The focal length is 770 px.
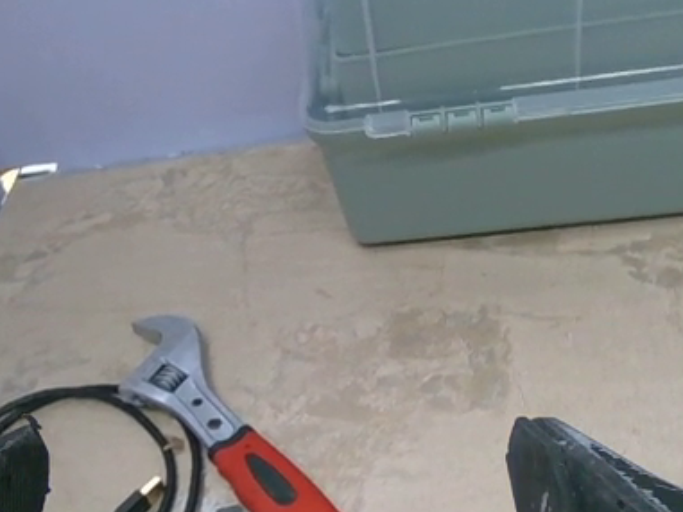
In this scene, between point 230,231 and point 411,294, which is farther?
point 230,231

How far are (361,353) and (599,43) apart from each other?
21.9cm

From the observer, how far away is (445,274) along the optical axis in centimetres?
50.6

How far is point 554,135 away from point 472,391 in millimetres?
156

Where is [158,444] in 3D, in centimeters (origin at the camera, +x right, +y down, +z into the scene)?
(-10.5, 10.8, 43.4)

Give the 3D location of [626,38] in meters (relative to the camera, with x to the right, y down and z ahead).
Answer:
(0.152, -0.116, 0.419)

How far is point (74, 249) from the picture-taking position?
596 mm

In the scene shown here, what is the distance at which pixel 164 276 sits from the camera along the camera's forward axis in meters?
0.552

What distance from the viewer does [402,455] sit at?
1.337 feet

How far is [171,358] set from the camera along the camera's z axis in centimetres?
46.7

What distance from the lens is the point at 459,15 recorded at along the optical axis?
16.37 inches

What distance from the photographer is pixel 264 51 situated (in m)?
0.641

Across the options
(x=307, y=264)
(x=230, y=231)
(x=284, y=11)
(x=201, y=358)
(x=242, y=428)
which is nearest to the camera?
(x=242, y=428)

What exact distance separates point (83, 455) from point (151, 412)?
4.6cm

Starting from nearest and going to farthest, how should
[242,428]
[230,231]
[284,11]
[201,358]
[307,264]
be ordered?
1. [242,428]
2. [201,358]
3. [307,264]
4. [230,231]
5. [284,11]

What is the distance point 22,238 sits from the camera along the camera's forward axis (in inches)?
24.37

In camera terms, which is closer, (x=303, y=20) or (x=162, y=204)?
(x=303, y=20)

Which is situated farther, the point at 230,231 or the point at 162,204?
the point at 162,204

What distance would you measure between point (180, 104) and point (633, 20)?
0.393 metres

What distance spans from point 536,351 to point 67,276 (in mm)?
344

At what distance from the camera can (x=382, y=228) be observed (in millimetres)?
518

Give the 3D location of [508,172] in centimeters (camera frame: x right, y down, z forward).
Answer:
(10.1, -5.0, 47.6)

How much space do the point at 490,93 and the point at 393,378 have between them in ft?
0.563
